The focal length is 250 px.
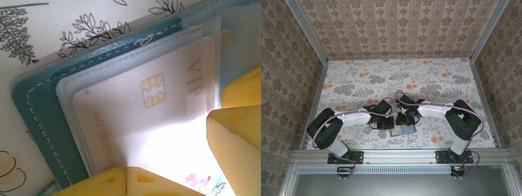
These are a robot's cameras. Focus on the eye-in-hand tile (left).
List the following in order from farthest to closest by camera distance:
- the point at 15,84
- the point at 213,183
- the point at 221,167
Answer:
the point at 213,183, the point at 221,167, the point at 15,84

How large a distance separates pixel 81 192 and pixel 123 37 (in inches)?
1.87

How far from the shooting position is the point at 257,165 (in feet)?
0.21

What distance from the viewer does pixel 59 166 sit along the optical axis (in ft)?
0.27

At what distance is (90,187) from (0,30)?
0.05 m

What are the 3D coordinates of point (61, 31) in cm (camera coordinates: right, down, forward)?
(-1.9, -1.9, 6.8)

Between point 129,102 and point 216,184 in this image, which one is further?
point 216,184

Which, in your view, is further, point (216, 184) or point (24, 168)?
point (216, 184)

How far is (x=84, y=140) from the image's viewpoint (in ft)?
0.26

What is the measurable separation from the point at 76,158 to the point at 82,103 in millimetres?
21

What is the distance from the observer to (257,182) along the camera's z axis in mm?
66

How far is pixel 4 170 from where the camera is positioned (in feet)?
0.25

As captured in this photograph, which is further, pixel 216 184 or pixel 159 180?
pixel 216 184

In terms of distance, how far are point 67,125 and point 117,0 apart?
4.1cm

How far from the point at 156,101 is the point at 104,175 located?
31 mm

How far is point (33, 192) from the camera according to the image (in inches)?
3.39

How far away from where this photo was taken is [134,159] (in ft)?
0.31

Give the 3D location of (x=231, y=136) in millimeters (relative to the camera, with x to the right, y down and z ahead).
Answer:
(30, 11, 74)

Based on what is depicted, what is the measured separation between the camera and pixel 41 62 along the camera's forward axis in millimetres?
69

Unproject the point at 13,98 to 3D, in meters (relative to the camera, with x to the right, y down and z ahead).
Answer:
(-0.033, 0.000, 0.068)

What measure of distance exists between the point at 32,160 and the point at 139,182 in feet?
0.12

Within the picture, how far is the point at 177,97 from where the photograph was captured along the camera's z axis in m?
0.09

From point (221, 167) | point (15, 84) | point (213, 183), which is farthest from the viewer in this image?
point (213, 183)
